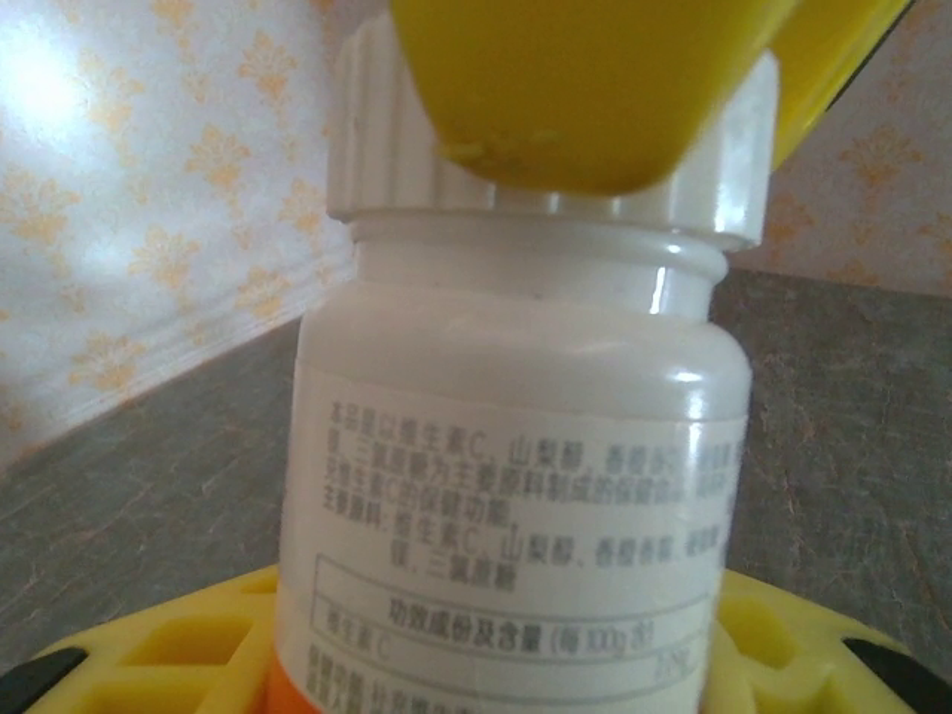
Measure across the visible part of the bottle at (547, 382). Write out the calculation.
Actual size ~ 4.5 cm
Edges: (296, 357), (748, 403)
Size in pixels = sqrt((748 - 296)**2 + (403 - 357)**2) = 454 px
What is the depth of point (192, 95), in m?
0.46
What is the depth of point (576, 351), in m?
0.05
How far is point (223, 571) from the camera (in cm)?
30.4
